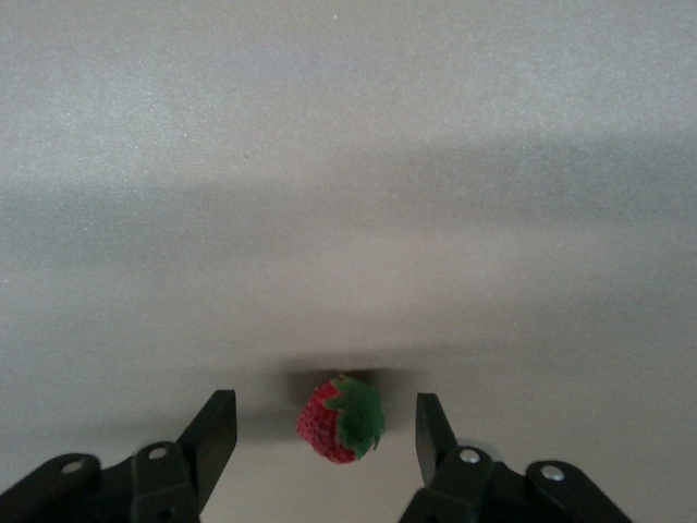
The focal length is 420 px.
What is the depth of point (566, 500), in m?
0.094
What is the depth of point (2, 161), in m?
0.156
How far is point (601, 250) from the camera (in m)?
0.160
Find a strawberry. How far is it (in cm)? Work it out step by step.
Position in the image: (342, 418)
Endpoints: (323, 454), (365, 384)
Size in pixels = √((365 − 323)² + (454 − 384)²) = 82 px
Physical size ≈ 3.0 cm
Depth = focal length × physical size ÷ size in pixels = 420 × 3.0 ÷ 82 = 15.4 cm
